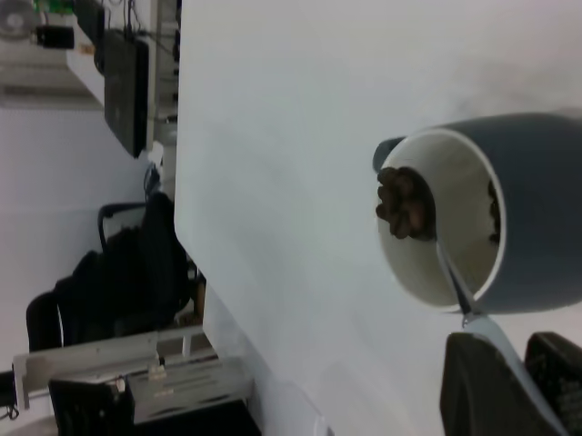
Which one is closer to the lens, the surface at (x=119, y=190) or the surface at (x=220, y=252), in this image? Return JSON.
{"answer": "surface at (x=220, y=252)"}
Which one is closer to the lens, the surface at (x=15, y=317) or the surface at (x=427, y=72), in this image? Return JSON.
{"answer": "surface at (x=427, y=72)"}
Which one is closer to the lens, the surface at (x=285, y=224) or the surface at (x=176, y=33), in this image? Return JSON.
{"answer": "surface at (x=285, y=224)"}
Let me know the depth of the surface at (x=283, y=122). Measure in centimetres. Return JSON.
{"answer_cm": 52.1}
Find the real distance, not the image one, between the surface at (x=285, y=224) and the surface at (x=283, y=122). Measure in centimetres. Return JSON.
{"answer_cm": 9.8}
